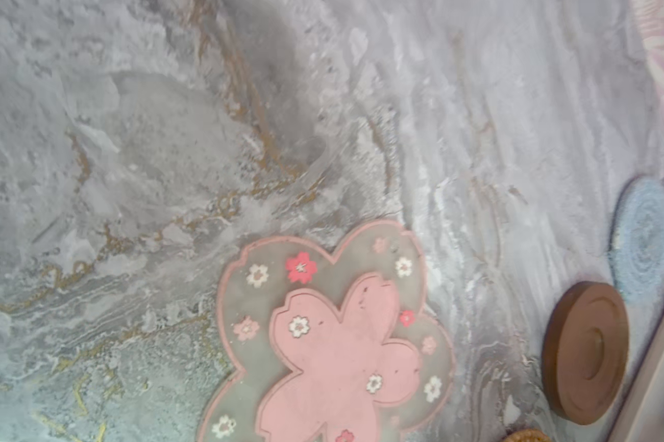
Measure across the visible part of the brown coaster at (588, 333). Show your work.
True span ≈ 10.4 cm
Edge pixels: (568, 419), (602, 283)
Span in pixels = √((602 − 568)² + (419 − 283)²) = 140 px
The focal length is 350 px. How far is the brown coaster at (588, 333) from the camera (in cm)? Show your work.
Distance from the camera = focal length × true span ÷ span in pixels = 350 × 10.4 ÷ 140 = 26.0 cm
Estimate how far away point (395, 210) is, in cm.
19.3
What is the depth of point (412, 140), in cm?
19.4
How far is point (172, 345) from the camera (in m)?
0.145
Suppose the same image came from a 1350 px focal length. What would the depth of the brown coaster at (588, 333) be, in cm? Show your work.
Distance from the camera = focal length × true span ÷ span in pixels = 1350 × 10.4 ÷ 140 = 100.3 cm
